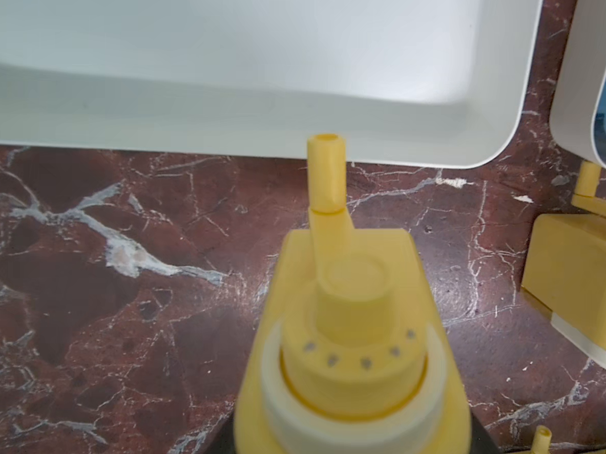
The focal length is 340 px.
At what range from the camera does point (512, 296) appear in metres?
0.23

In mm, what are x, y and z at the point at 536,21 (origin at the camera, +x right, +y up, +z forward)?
(106, 88, 139)

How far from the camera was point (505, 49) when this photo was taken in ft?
0.52

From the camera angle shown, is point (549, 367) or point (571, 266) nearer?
point (571, 266)

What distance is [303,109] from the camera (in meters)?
0.19

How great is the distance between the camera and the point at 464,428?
72 millimetres

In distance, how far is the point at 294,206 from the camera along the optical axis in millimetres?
209

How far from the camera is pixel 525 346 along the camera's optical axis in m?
0.25

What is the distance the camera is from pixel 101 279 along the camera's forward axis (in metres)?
0.22

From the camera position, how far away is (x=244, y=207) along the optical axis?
20.8 cm

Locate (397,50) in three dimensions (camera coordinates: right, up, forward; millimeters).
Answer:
(53, 91, 180)

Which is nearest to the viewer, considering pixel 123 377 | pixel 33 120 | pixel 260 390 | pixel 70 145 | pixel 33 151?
pixel 260 390

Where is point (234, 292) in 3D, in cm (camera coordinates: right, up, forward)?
(-4.0, -3.7, 22.5)

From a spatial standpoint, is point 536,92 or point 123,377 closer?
point 536,92

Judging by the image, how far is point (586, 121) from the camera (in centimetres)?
15.9

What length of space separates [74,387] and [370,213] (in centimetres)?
21.1

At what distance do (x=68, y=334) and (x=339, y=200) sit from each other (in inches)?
8.19

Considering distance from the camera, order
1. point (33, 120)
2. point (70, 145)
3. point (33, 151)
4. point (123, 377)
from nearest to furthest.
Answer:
point (70, 145) → point (33, 120) → point (33, 151) → point (123, 377)

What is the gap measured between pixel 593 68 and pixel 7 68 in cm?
29.2

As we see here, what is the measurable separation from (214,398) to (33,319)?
0.12 metres

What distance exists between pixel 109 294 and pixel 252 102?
0.14 meters

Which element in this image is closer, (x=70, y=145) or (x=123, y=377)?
(x=70, y=145)

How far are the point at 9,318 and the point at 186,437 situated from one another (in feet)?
0.42
